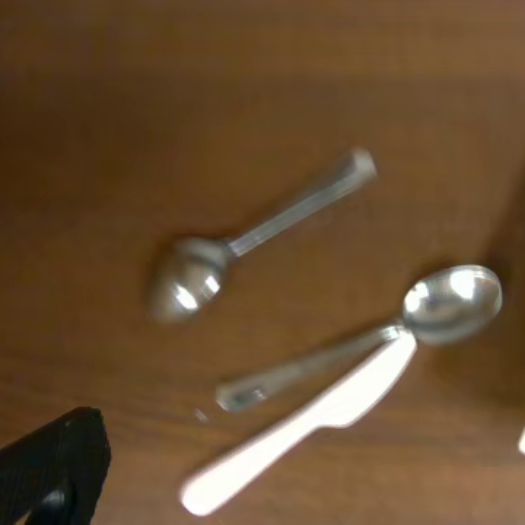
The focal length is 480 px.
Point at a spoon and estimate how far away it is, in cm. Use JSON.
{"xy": [454, 299], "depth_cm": 31.4}
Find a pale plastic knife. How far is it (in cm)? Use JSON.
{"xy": [343, 403], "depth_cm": 30.3}
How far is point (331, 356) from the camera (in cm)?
31.1
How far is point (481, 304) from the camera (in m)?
0.31
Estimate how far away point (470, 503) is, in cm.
28.9
